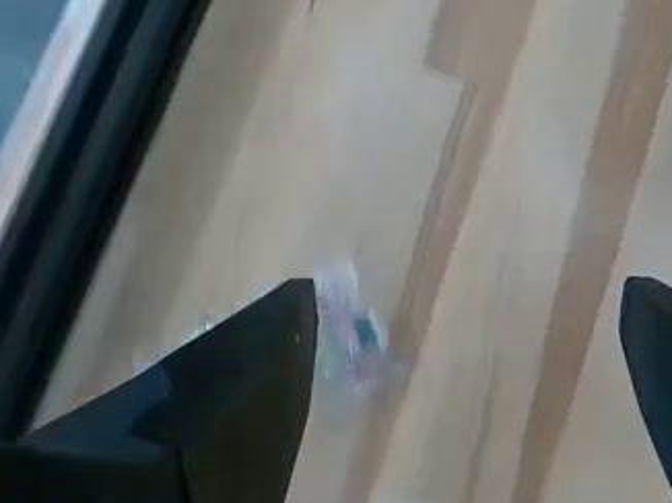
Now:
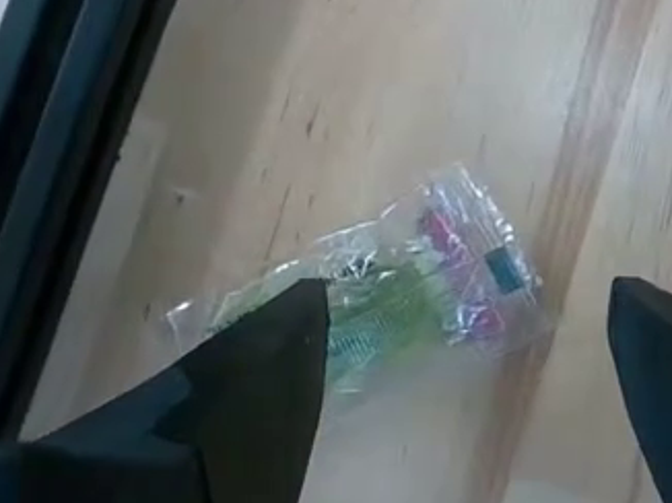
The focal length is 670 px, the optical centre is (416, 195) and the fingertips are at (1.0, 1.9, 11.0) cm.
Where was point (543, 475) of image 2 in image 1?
[398, 486]
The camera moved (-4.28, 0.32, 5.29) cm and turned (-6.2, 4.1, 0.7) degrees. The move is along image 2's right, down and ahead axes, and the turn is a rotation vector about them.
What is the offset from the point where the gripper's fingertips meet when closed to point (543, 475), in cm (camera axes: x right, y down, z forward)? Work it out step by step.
Match in image 1: (398, 486)
Lens distortion: small
With the camera's turn undone = (398, 486) rotated by (6.2, -4.1, -0.7) degrees = (354, 405)
Disparity in x = 354 - 543 = -189 px
Pixels from centre = 354 - 416 = -62 px
Depth = (focal length * move right - pixels from centre * move ahead) / disparity = (670 * (-4.28) - (-62) * 5.29) / (-189) = (-2867.6 - (-327.98)) / (-189) = -2539.62 / (-189) = 13.4 cm
Right of the camera = (x - centre x) * depth / focal length = (543 - 416) * 13.4 / 670 = 2.5 cm
Down from the camera = (y - centre y) * depth / focal length = (475 - 195) * 13.4 / 670 = 5.6 cm
From the fingertips = (right, down, depth) - fingertips = (2.5, 5.6, 13.4) - (1.0, 1.9, 11.0) = (1.5, 3.7, 2.4) cm
Between the fingers? no
